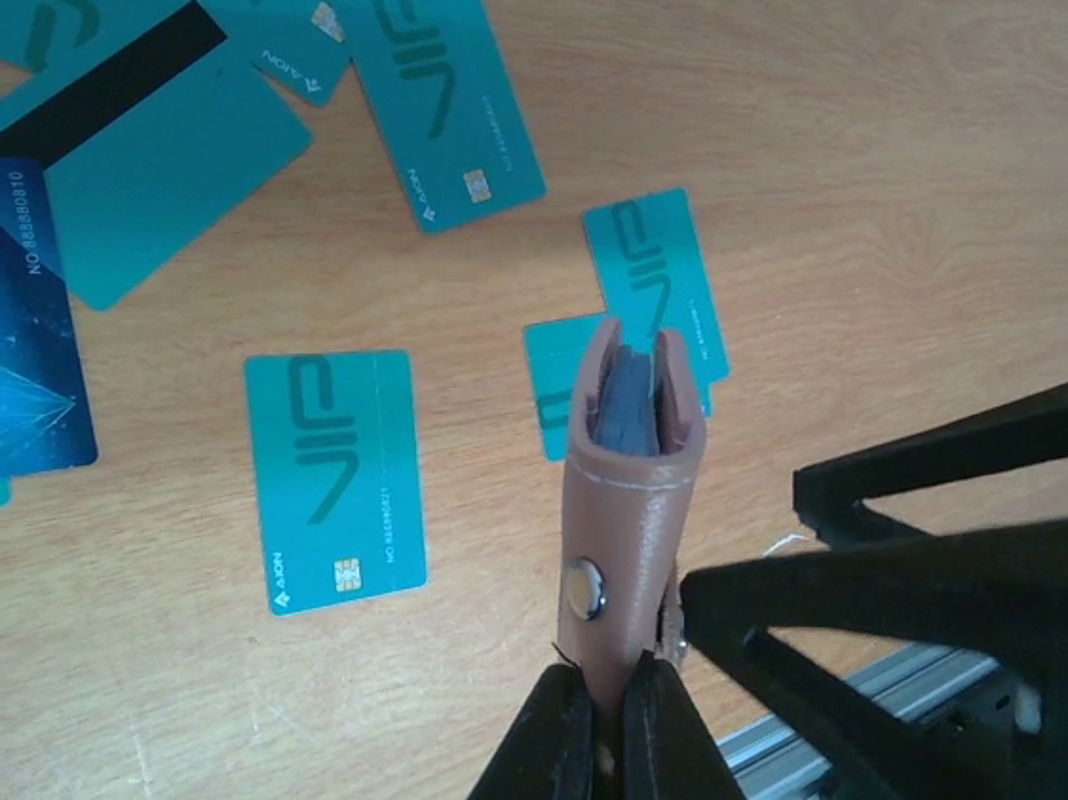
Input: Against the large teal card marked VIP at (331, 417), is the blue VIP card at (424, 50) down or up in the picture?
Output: Up
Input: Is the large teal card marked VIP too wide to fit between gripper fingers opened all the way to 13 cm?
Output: No
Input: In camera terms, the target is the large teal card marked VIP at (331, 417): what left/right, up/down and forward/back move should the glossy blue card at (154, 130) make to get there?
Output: Right 4.1 cm, down 8.3 cm, forward 3.3 cm
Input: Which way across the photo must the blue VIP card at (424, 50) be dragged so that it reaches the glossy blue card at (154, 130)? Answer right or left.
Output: Left
